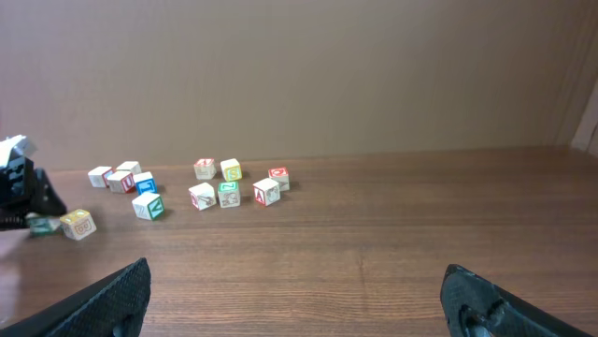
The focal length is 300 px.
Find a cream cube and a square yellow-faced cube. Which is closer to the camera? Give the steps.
Cream cube: pixel (202, 193), depth ≈ 46.7 cm
Square yellow-faced cube: pixel (78, 223), depth ≈ 42.2 cm
Depths: 42.2 < 46.7
Closer to the camera: square yellow-faced cube
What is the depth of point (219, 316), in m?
0.298
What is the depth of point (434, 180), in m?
0.514
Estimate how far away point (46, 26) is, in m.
0.525
